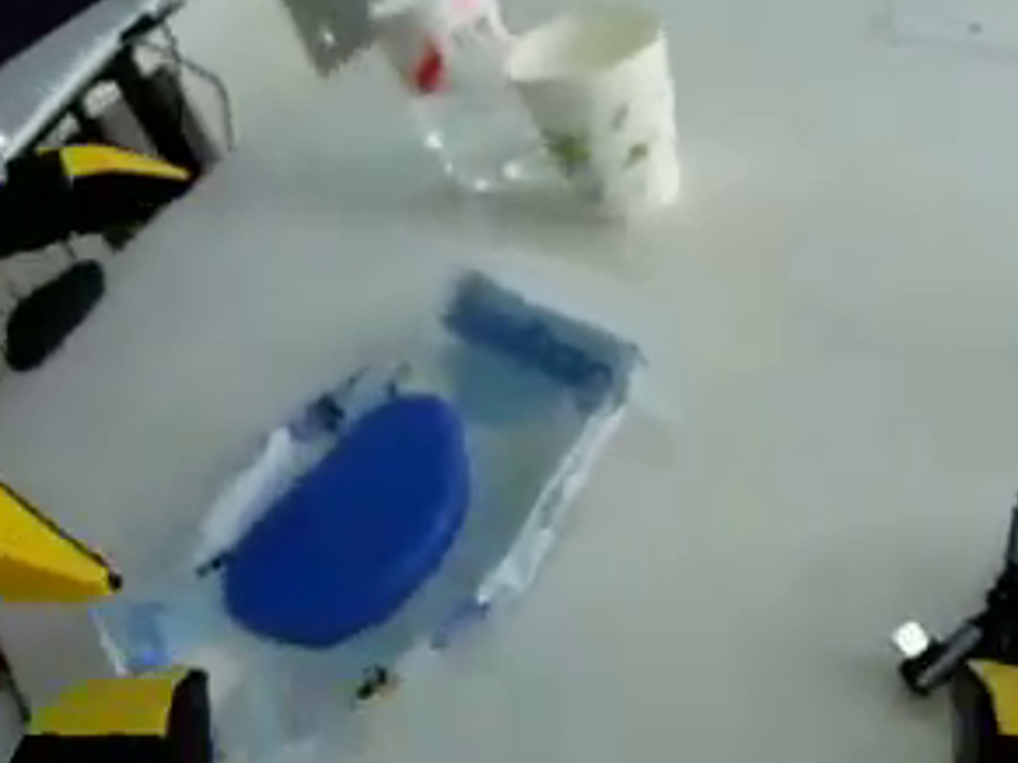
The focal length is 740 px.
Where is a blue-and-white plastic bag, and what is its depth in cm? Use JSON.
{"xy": [536, 379], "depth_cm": 24.9}
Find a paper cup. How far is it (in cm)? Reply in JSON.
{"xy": [589, 127], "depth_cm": 29.0}
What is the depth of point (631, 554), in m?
0.219
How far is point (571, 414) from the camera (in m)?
0.234
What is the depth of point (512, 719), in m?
0.192
